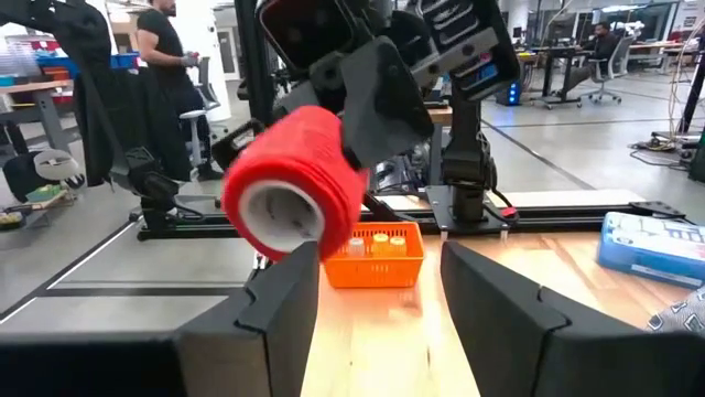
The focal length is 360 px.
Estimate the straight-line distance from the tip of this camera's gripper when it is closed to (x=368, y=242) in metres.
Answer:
0.453

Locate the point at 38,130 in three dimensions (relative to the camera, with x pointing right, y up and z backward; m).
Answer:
(-3.093, 0.644, -3.491)

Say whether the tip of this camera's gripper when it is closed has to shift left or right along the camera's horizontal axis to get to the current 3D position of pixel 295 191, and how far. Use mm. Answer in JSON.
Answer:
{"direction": "left", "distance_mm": 29}

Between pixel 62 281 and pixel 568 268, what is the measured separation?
264.0 centimetres

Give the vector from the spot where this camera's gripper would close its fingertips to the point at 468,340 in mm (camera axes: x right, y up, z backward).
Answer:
(18, -17, 22)

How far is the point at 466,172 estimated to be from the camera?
24.33 inches

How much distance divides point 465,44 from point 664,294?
51.6 cm

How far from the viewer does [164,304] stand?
1865 mm

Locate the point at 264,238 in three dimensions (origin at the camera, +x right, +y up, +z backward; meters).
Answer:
(-0.031, -0.015, -0.128)

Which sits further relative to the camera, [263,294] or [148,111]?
[148,111]

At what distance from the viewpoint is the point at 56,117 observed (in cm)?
337.2

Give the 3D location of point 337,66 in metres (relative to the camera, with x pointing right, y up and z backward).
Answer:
(-0.007, 0.070, -0.192)

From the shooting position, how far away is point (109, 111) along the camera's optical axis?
0.618 m

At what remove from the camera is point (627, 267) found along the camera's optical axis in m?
0.525

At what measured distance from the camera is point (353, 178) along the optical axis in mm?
133

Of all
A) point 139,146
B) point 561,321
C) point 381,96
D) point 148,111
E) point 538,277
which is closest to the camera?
point 561,321

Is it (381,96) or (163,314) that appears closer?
(381,96)

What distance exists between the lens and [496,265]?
0.284 ft

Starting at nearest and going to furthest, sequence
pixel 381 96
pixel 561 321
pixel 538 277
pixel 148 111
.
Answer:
1. pixel 561 321
2. pixel 381 96
3. pixel 538 277
4. pixel 148 111

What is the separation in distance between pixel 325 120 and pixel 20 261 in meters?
3.185

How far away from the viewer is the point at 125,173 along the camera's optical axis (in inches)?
25.66

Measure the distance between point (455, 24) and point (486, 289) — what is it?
16.4 centimetres

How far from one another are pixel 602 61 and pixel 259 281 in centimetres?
590.4

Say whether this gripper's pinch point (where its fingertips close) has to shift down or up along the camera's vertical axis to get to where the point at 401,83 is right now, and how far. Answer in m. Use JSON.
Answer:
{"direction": "up", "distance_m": 0.071}

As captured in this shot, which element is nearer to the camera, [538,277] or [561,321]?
[561,321]

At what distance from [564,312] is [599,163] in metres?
3.953

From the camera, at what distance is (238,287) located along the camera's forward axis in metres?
1.980
